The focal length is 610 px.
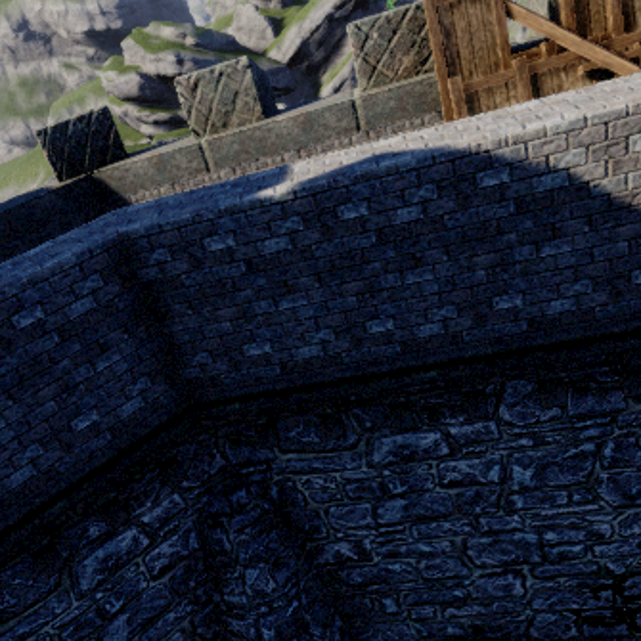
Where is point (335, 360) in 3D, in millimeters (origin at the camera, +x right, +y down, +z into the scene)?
(169, 517, 7849)

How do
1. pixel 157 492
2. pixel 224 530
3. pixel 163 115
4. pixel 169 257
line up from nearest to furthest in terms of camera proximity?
pixel 169 257 < pixel 157 492 < pixel 224 530 < pixel 163 115

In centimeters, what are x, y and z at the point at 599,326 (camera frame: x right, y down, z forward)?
(321, 7, 743)

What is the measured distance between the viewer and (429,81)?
391 inches

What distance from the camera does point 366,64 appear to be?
10.1 metres

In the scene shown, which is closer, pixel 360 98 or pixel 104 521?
pixel 104 521

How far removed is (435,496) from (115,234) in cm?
614

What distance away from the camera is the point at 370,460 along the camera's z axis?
929cm

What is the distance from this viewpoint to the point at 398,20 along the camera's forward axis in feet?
32.1

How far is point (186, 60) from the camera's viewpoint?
58.3 metres

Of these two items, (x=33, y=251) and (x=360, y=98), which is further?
(x=360, y=98)

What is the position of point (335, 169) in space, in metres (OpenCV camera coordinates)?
(0.14, -1.66, 6.84)

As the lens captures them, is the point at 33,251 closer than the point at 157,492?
Yes

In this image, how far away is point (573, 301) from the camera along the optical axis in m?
7.29

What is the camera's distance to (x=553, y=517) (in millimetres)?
9660

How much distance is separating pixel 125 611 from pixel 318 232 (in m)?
6.43

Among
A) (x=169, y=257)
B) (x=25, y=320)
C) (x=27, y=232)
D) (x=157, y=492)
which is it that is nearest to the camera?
(x=25, y=320)

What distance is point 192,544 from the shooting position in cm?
947

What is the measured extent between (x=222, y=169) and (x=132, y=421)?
5029 millimetres

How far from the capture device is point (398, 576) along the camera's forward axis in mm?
10568

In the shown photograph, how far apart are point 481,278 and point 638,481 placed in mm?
4408

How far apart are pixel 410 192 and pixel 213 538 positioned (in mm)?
6222

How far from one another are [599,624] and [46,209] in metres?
12.0
